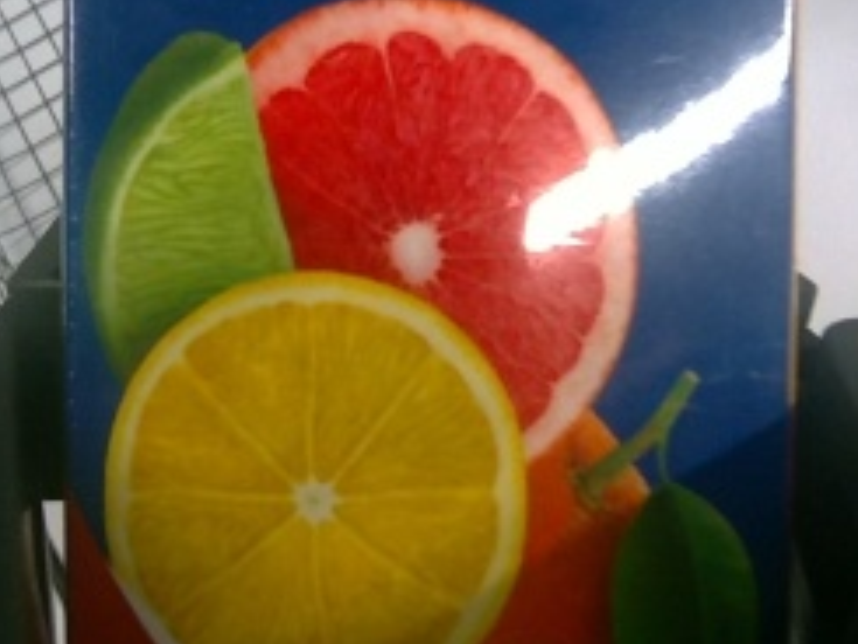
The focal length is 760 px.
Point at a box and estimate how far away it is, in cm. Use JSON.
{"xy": [429, 134], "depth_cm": 6.9}
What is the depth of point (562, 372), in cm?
6.8
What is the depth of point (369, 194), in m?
0.069
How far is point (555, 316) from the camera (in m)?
0.068
